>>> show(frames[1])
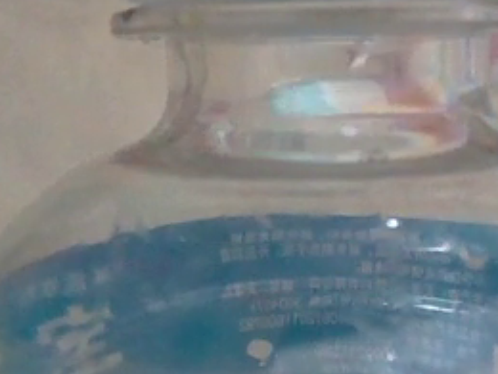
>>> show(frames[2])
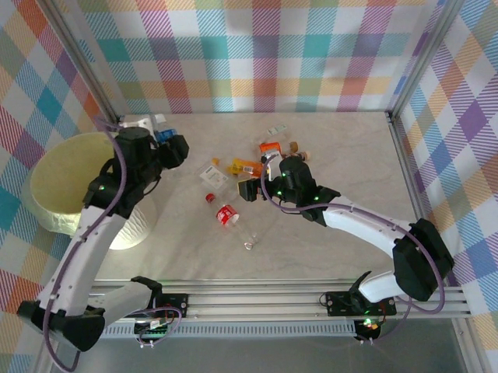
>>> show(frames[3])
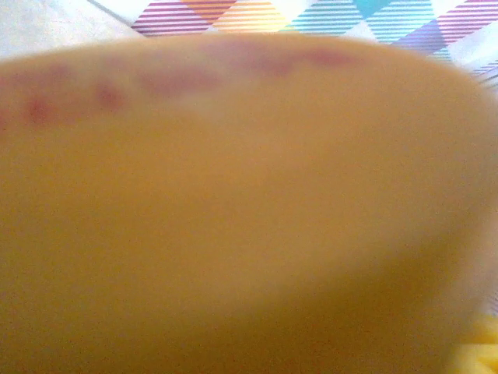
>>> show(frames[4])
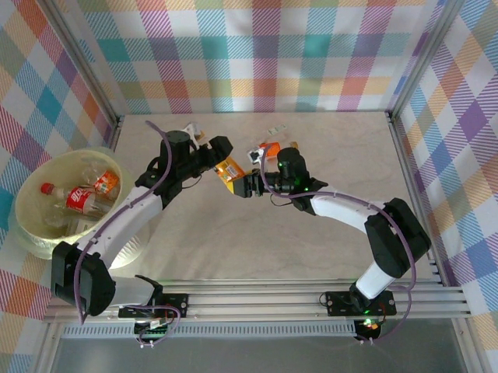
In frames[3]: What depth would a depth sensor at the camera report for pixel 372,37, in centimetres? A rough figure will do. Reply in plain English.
It's roughly 53 centimeters from the lens.
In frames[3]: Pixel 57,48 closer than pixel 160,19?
Yes.
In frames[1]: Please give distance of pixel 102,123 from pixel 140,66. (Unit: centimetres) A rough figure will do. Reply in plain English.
roughly 6 centimeters
